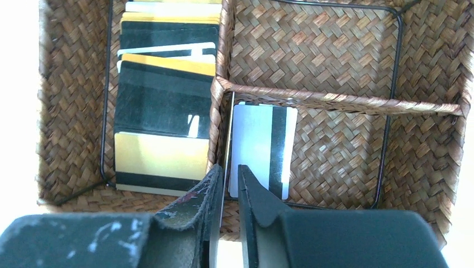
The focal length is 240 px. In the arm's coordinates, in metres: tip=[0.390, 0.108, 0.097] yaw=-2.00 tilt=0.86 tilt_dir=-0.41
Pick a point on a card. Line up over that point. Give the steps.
Card: at (264, 123)
Where the gripper would land: (233, 157)
Error right in the picture ≈ 0.027 m
Error up in the picture ≈ 0.031 m
Picture right, in the arm's axes = (cos(yaw), sin(yaw)) = (cos(-2.00), sin(-2.00)) = (-0.416, -0.909)
Picture up, in the arm's axes = (-sin(yaw), cos(yaw)) = (0.909, -0.416)
Move = error right × picture right + error up × picture up = 0.027 × (-0.416, -0.909) + 0.031 × (0.909, -0.416) = (0.017, -0.037) m
New position = tip + move = (0.390, 0.108) + (0.017, -0.037) = (0.407, 0.071) m
Distance to move = √(0.017² + (-0.037)²) = 0.041 m
Already lined up (within 0.02 m)? 0.041 ≥ 0.02, so no
